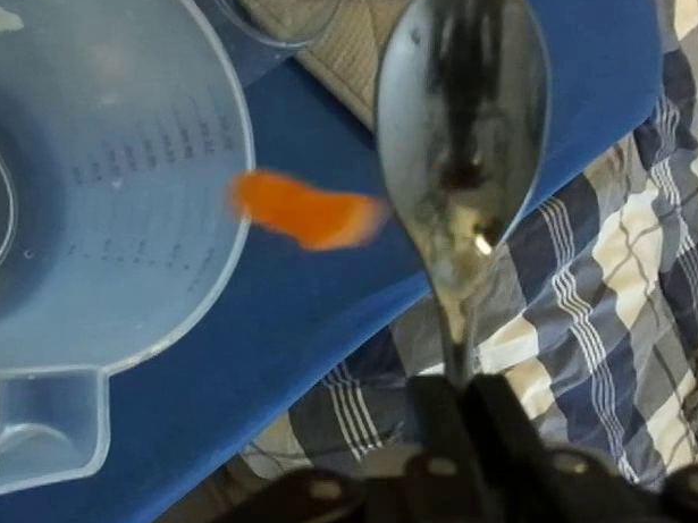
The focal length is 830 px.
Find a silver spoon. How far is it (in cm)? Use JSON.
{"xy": [464, 119], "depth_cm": 16.5}
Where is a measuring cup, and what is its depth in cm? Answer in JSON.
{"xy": [112, 289], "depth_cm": 30.8}
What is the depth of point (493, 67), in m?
0.164
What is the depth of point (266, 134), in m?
0.424
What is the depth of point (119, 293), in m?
0.301
